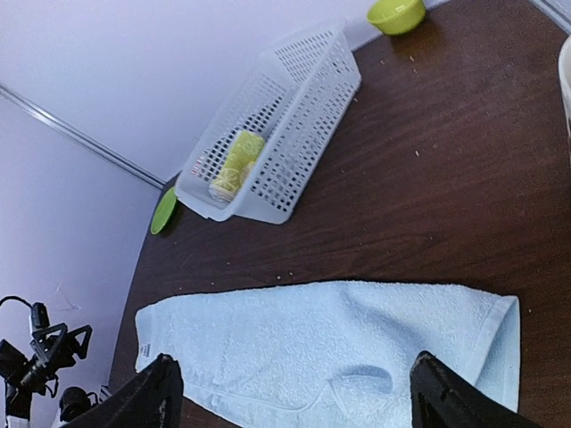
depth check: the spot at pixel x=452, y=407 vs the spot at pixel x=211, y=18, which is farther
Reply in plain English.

The spot at pixel x=211, y=18 is the more distant one.

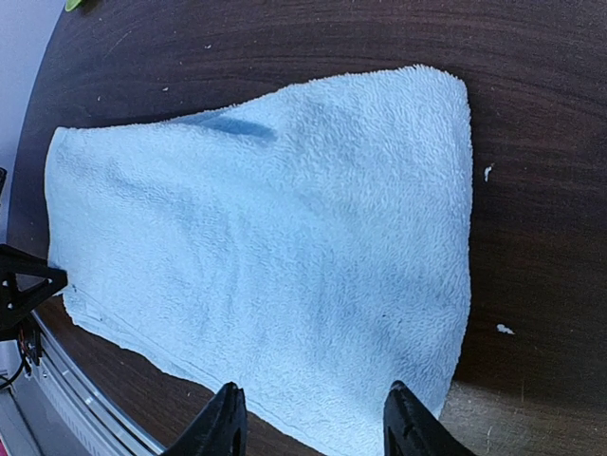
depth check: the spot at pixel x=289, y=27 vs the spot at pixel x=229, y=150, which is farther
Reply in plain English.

The spot at pixel x=289, y=27 is the more distant one.

